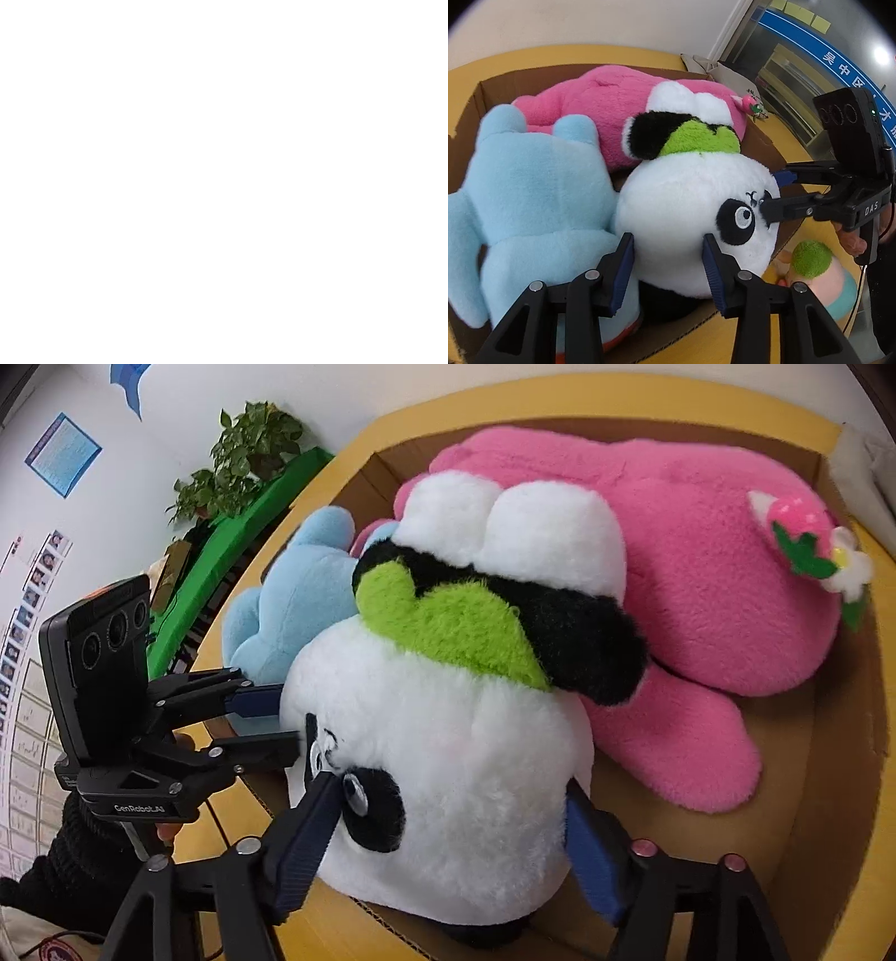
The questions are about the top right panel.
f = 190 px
From this vantage point, how far off is the rabbit plush at pixel 603,105 (centimeters)? A rough figure will do. Answer in a sentence.
It's roughly 17 centimeters from the lens.
Please tell me the depth of the panda plush at pixel 681,208 as seen from the camera. In centimeters, please. A rough figure will do. Answer in a sentence.
I'd estimate 11 centimeters.
How far would I have to move to get from the bear plush at pixel 534,196 to the panda plush at pixel 681,208 in a straight line (centimeters)? A rough figure will do. Answer in a sentence.
It's about 9 centimeters.
Are the camera and the spot at pixel 822,137 more than 30 centimeters apart? Return a boolean.
true
What distance is the spot at pixel 747,180 from the camera at (centimeters)? A rough figure will do. Answer in a sentence.
It's about 13 centimeters away.
Are the camera and the spot at pixel 512,211 more than 4.7 centimeters apart? Return a boolean.
true
camera to the bear plush at pixel 534,196 longer than camera to the spot at pixel 665,62? Return a boolean.
false
Camera-to-spot at pixel 784,80 range (centimeters)? A rough figure will do. Tell me briefly.
67 centimeters.
